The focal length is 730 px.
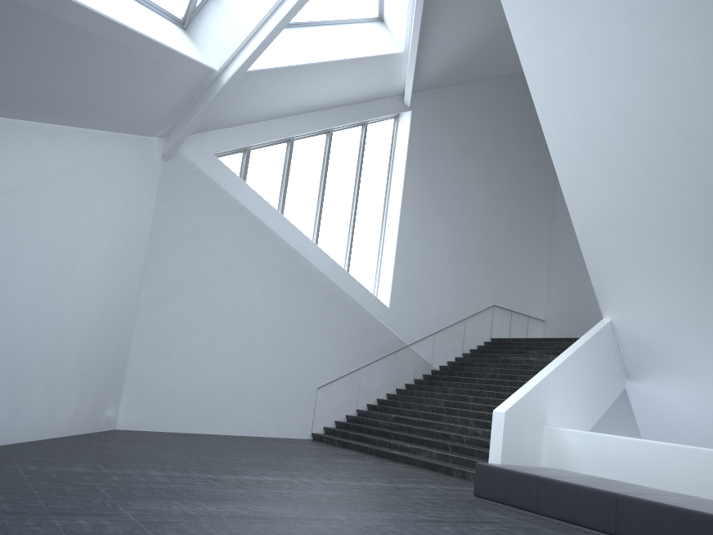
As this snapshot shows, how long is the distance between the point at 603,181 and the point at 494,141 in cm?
1080

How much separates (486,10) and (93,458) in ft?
48.1

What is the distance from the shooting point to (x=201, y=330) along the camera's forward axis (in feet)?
52.1

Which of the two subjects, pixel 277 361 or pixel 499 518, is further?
pixel 277 361

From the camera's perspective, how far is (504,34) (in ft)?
69.6

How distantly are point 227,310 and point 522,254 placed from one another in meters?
12.7

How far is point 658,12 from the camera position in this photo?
1034cm

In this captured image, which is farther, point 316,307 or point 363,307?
point 363,307

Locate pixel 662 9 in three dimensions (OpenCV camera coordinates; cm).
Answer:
(436, -368, 1024)

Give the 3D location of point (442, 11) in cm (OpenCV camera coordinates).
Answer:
(207, -614, 1733)

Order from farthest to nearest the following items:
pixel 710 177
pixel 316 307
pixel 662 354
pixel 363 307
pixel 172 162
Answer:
pixel 363 307 → pixel 316 307 → pixel 662 354 → pixel 172 162 → pixel 710 177

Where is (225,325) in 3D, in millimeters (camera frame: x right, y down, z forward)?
(-2938, 1309, 16311)

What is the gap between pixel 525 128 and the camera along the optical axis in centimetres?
2587

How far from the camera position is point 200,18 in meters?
13.7

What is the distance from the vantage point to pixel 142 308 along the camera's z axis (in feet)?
48.8

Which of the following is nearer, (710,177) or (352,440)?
(710,177)

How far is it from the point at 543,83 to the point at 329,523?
368 inches

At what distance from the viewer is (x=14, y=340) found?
1000cm

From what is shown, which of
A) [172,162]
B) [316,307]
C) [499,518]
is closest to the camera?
[499,518]

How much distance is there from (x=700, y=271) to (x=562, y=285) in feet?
41.3

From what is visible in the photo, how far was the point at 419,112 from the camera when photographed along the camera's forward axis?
70.7 ft

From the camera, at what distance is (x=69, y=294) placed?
11548mm

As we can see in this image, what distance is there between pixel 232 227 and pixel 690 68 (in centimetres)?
997
